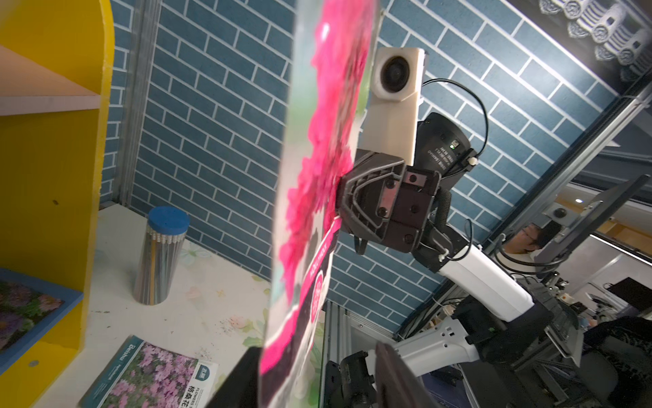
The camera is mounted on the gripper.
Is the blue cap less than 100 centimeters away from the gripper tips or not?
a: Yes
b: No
a

